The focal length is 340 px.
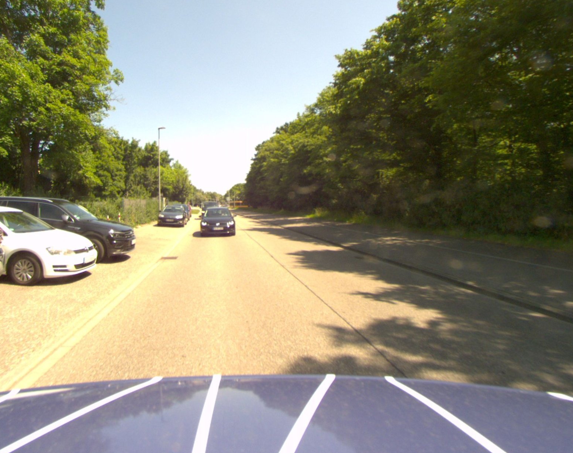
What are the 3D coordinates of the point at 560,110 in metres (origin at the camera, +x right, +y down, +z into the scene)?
(8.06, -3.58, 12.00)

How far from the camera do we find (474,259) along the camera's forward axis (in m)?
10.2

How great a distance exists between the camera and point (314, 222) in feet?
84.7

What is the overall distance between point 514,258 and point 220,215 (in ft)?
42.8

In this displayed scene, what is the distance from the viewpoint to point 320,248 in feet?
43.0

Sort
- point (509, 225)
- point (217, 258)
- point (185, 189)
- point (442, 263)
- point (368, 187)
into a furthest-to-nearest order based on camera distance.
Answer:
point (185, 189)
point (368, 187)
point (509, 225)
point (217, 258)
point (442, 263)

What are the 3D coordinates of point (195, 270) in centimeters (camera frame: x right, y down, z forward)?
(-248, 116, 874)

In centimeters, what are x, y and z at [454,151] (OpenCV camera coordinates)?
(970, -456, 2249)

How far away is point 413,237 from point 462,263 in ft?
17.5

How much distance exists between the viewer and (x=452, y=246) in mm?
12556

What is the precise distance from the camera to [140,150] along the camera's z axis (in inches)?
2189

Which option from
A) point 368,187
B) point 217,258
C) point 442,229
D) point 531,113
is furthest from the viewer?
point 368,187

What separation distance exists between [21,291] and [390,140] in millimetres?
20156

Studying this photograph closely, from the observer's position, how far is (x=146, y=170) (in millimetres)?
61698

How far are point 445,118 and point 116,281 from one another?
11216 mm

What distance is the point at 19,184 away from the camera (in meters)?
16.2

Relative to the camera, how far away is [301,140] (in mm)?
36122

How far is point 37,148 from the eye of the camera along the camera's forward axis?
581 inches

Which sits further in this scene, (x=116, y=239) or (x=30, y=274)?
(x=116, y=239)

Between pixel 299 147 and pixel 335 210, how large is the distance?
37.3 ft

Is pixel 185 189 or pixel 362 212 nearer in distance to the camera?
pixel 362 212

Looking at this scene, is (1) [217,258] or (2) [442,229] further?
(2) [442,229]

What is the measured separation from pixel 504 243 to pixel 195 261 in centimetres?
1003
